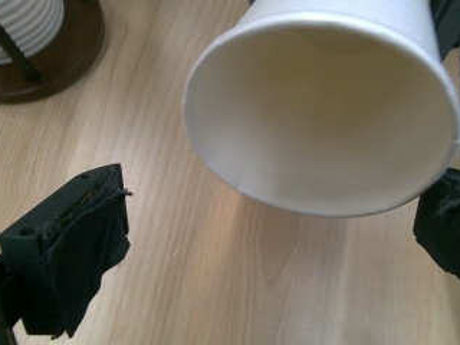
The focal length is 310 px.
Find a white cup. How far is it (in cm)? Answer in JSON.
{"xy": [322, 112], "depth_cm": 9.9}
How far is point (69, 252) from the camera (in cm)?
6.6
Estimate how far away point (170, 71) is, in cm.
21.0
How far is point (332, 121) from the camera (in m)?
0.099
